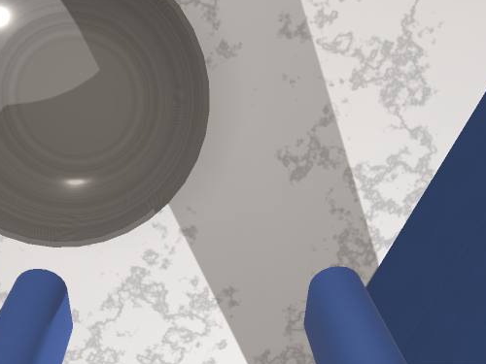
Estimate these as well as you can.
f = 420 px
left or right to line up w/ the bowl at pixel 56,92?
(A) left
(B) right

(A) left

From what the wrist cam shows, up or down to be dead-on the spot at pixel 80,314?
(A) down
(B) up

(A) down

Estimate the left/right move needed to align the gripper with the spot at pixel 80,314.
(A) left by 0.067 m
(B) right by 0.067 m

(A) left by 0.067 m

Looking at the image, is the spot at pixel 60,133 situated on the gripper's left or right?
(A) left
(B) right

(A) left

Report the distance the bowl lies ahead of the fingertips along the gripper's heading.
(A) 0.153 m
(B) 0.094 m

(A) 0.153 m

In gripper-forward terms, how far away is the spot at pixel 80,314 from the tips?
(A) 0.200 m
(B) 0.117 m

(B) 0.117 m

